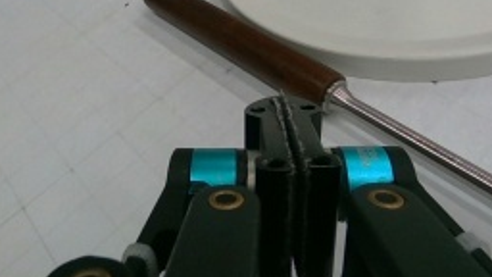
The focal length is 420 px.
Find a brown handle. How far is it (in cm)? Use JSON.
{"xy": [285, 70], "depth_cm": 16.4}
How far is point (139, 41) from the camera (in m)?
0.219
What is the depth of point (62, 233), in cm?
15.8
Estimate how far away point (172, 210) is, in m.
0.077
